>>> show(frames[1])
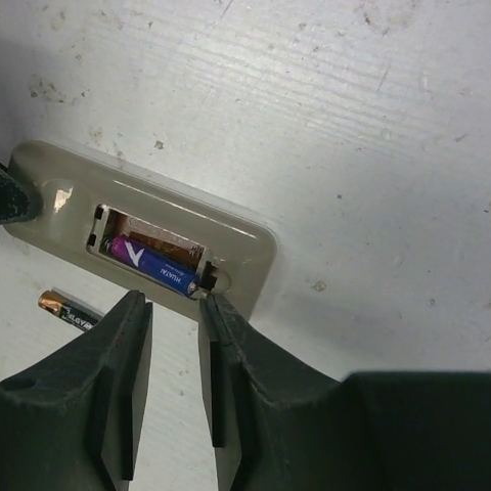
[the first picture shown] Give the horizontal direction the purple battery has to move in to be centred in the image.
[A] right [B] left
A
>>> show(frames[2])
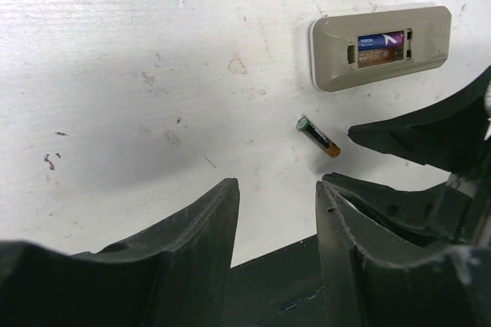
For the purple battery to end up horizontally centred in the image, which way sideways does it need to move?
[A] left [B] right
A
